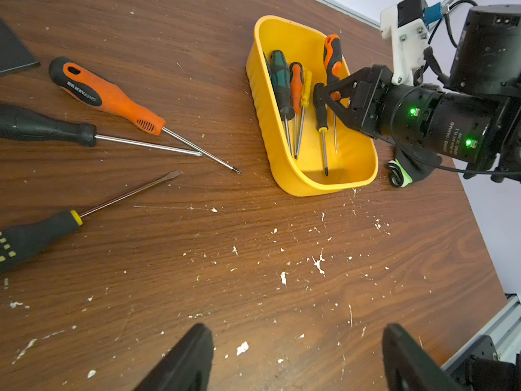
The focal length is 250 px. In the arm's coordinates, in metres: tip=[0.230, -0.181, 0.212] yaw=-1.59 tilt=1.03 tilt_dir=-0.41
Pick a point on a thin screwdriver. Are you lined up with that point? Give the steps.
Thin screwdriver: at (43, 126)
Spot straight below the gripper: (185, 319)
Gap right in the image ~ -0.146 m
Gap up in the image ~ 0.140 m
Image right, in the arm's axes = (cos(yaw), sin(yaw)) = (cos(-1.59), sin(-1.59)) = (-0.019, -1.000)
Image up, in the arm's axes = (-sin(yaw), cos(yaw)) = (1.000, -0.019)
Move = gap right * image right + gap up * image up = -0.146 * (-0.019, -1.000) + 0.140 * (1.000, -0.019) = (0.143, 0.143) m
Target = tip + move = (0.230, -0.181) + (0.143, 0.143) = (0.373, -0.038) m
Distance to move = sqrt(0.143**2 + 0.143**2) = 0.202 m
Lined up (within 0.02 m)? 0.202 >= 0.02, so no
